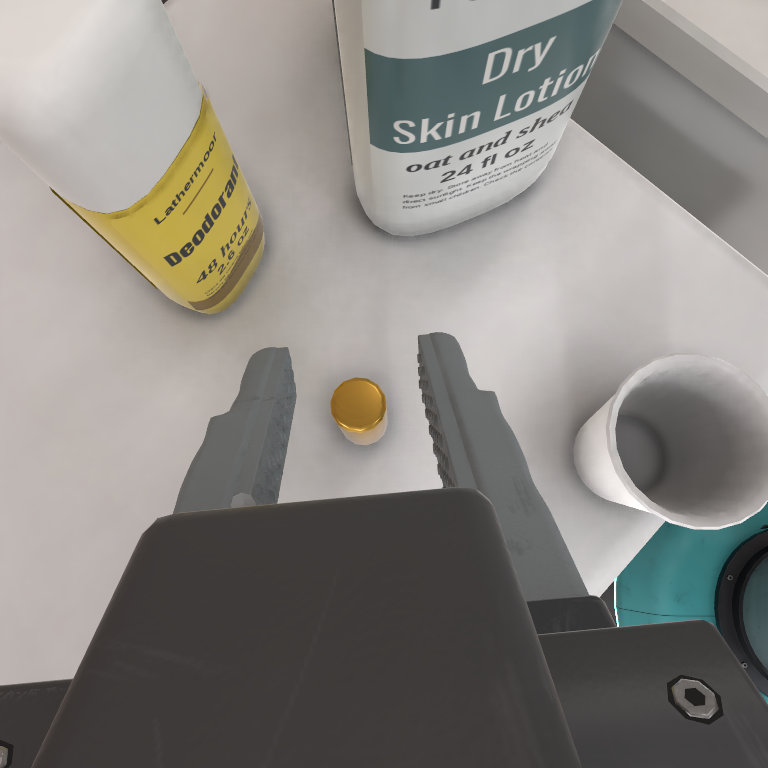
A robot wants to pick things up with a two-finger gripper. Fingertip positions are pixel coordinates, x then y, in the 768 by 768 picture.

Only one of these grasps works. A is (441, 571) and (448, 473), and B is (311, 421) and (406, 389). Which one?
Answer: B

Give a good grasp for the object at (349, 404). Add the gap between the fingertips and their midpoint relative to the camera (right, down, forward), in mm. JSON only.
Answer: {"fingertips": [[313, 435], [413, 402]], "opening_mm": 42, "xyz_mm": [-8, 14, 226]}

